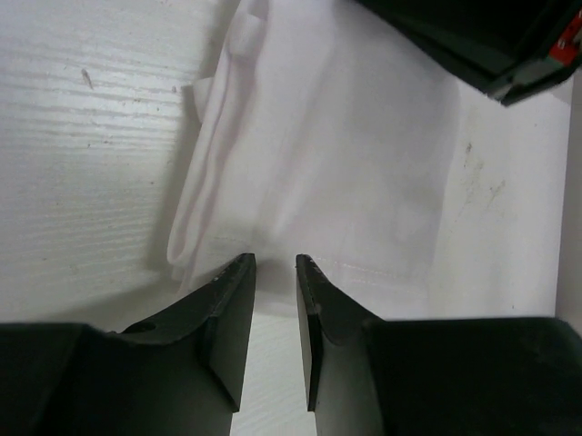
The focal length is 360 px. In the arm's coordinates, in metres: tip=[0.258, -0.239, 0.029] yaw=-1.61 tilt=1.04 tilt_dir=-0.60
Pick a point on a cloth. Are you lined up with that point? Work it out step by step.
Cloth: at (334, 126)
Spot straight below the gripper: (252, 258)
Gap right in the image ≈ 0.053 m
Gap up in the image ≈ 0.064 m
Image right, in the arm's axes = (cos(yaw), sin(yaw)) = (cos(-1.61), sin(-1.61)) = (-0.039, -0.999)
Image up, in the arm's axes = (-sin(yaw), cos(yaw)) = (0.999, -0.039)
Move = gap right × image right + gap up × image up = 0.053 × (-0.039, -0.999) + 0.064 × (0.999, -0.039) = (0.062, -0.055) m
Goal = tip + move = (0.258, -0.239) + (0.062, -0.055) = (0.320, -0.294) m
Length of the move = √(0.062² + (-0.055)²) = 0.083 m
Lined up (within 0.02 m)? 0.083 ≥ 0.02, so no
